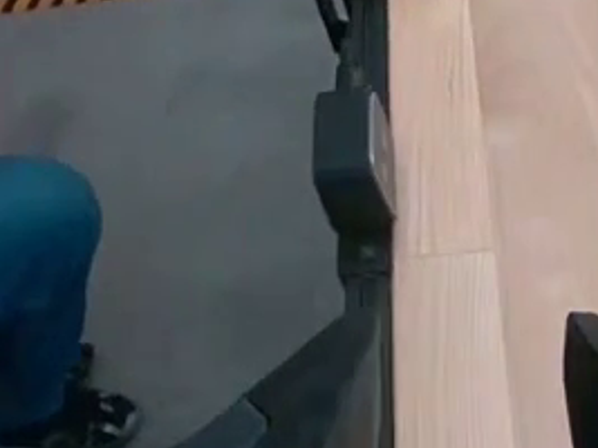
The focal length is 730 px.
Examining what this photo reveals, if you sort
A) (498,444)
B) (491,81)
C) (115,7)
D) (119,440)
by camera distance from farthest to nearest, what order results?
1. (115,7)
2. (119,440)
3. (491,81)
4. (498,444)

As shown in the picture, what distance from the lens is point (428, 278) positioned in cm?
30.8

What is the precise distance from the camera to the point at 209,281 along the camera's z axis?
1.333m

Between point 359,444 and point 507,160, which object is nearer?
point 359,444

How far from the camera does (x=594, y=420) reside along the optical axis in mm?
88

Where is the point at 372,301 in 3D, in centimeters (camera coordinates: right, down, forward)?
(3.2, 3.3, 30.9)

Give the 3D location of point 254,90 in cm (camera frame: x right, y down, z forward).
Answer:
(-8.6, -27.5, 153.0)

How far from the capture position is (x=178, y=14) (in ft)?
5.590

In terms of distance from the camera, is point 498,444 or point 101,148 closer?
point 498,444

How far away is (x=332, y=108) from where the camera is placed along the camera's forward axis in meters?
0.301

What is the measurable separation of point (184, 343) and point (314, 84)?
1.902 feet

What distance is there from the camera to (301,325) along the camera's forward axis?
1240 mm

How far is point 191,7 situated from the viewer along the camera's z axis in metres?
1.703

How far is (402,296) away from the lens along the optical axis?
0.307 m

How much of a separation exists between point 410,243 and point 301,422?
0.835ft

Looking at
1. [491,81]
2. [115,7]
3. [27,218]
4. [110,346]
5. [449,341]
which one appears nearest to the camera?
[449,341]

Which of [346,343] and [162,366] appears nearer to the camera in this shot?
[346,343]

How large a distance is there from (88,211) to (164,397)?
0.562m

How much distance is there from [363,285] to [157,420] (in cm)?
99.5

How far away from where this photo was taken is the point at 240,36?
5.313 feet

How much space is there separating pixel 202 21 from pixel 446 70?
139.1 cm

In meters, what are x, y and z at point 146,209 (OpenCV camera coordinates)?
(-0.282, -0.028, 1.446)

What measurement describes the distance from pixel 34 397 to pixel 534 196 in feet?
2.366
